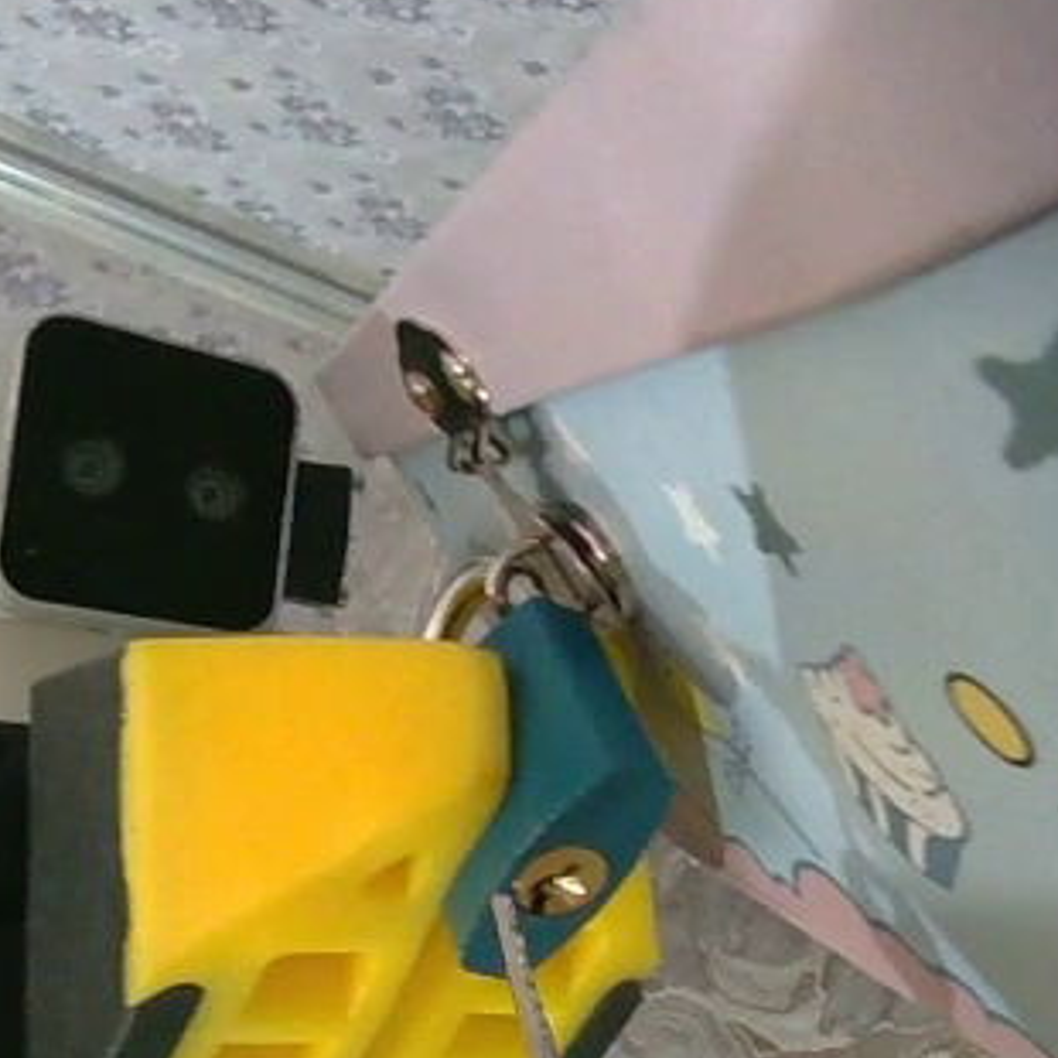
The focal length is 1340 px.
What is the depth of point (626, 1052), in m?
0.34
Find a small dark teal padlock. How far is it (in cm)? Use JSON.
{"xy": [585, 803], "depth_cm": 10.7}
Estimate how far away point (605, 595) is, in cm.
12.3
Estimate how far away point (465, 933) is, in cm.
11.4
